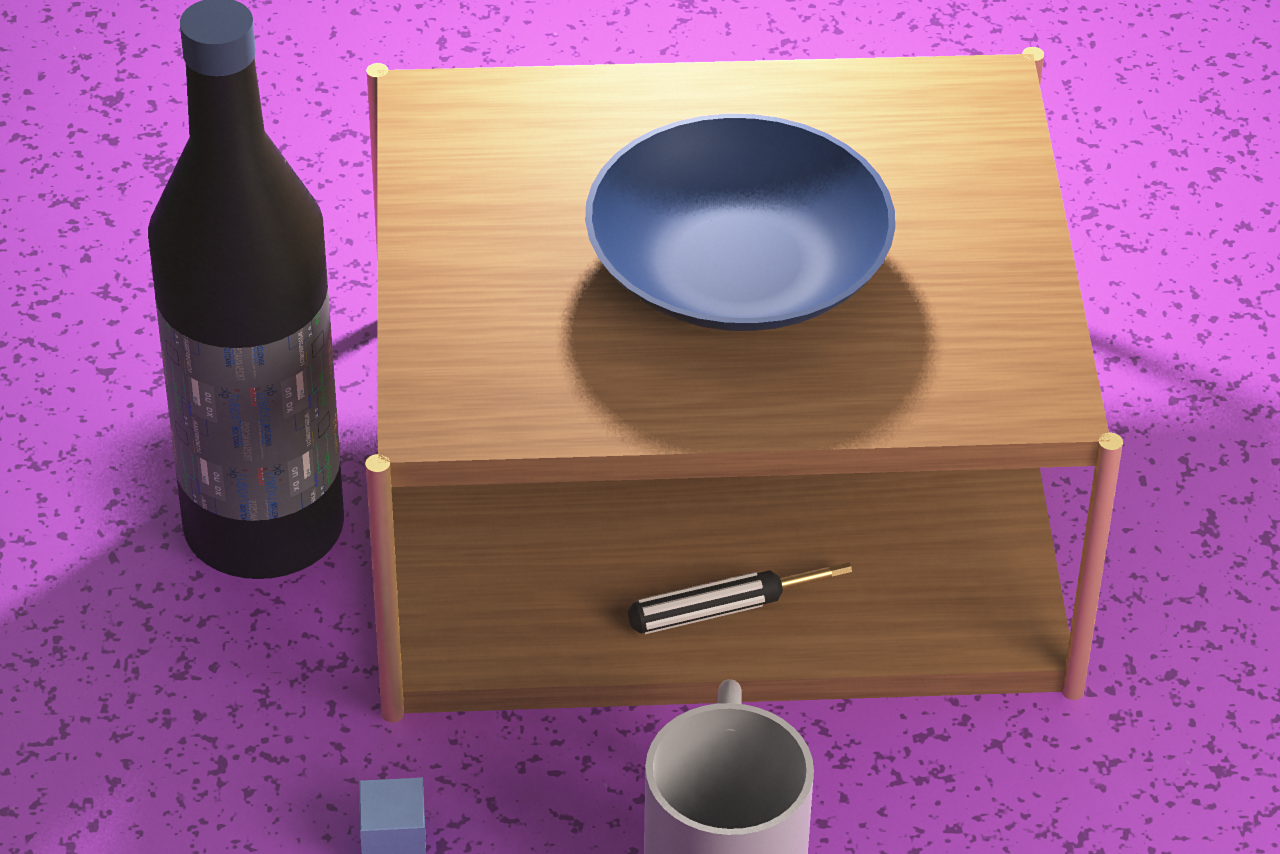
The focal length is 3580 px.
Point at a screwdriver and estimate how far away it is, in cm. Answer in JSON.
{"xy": [719, 598], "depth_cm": 161.4}
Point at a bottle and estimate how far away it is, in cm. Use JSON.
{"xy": [244, 322], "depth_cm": 153.9}
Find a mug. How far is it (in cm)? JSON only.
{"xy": [728, 782], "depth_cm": 152.3}
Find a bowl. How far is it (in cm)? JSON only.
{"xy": [740, 221], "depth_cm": 158.5}
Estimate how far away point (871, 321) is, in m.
1.547
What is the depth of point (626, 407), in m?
1.509
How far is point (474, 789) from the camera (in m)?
1.572
